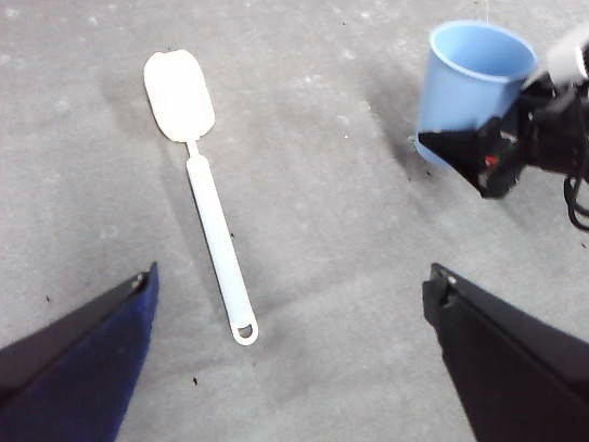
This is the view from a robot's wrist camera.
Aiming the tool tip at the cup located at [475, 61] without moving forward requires 155 millimeters right and 21 millimeters up.
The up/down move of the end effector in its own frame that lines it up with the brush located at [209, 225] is 103 millimeters down.
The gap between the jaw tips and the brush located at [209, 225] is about 279 millimeters.
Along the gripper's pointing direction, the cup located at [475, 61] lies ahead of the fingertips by 316 millimeters.
